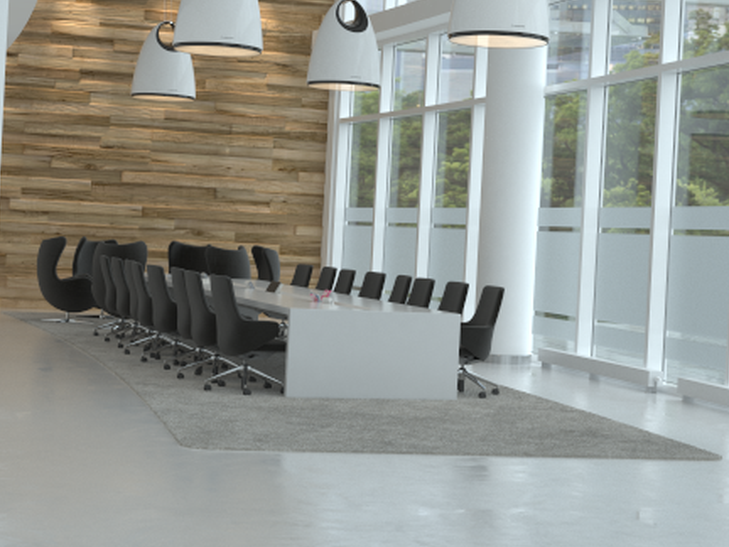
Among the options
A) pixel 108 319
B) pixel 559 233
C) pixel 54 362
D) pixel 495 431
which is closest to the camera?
pixel 495 431

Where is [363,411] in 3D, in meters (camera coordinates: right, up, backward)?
(-0.01, -1.05, -11.53)

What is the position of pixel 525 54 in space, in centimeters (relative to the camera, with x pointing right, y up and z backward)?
(181, 246, -1683)

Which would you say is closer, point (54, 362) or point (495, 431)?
point (495, 431)

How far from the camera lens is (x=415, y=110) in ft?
69.0

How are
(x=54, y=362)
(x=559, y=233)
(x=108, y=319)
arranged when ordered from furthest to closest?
(x=108, y=319), (x=559, y=233), (x=54, y=362)

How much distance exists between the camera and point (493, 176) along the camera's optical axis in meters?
16.9

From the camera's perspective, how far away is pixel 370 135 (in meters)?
22.9

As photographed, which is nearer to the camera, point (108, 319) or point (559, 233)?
point (559, 233)

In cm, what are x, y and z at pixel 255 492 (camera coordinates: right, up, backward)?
(-57, -113, -778)

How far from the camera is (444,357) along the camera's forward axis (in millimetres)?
12643

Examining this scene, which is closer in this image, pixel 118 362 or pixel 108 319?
pixel 118 362

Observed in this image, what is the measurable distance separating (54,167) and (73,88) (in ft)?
4.09

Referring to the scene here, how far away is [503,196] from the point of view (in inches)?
664

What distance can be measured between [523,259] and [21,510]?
10.6 m

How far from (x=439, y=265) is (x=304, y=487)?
12.6 m

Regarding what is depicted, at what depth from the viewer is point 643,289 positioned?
1532 centimetres

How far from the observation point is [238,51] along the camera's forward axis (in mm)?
14477

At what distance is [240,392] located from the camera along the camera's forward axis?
1240 cm

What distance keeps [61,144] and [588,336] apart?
32.2ft

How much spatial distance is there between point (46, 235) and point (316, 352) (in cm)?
1139

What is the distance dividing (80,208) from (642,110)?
10276mm

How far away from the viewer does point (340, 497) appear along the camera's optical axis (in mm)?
7773
